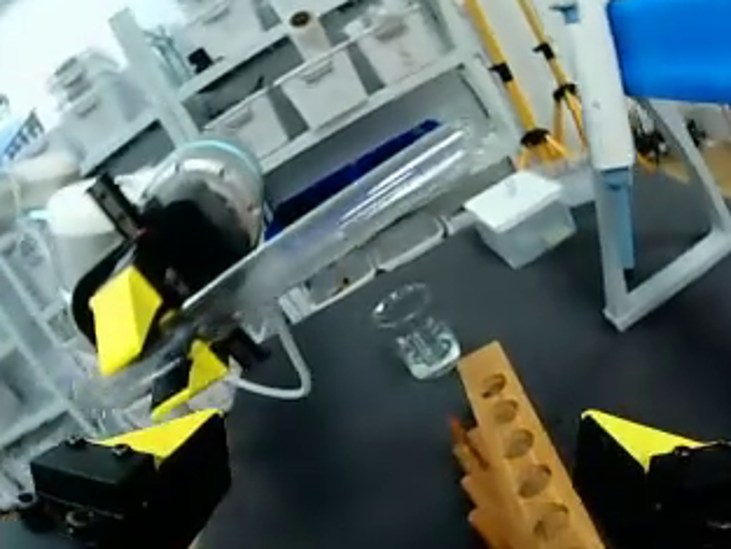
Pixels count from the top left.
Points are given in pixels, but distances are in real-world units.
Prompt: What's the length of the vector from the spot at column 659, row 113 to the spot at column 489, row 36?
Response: 147 cm

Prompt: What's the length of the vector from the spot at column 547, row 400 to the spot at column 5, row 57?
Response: 301 cm

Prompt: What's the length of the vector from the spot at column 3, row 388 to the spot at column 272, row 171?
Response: 231 cm

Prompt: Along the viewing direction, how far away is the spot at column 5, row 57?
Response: 201 cm

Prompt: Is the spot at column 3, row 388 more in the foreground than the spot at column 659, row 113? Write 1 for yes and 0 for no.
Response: 0

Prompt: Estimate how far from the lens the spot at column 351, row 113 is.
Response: 177 cm

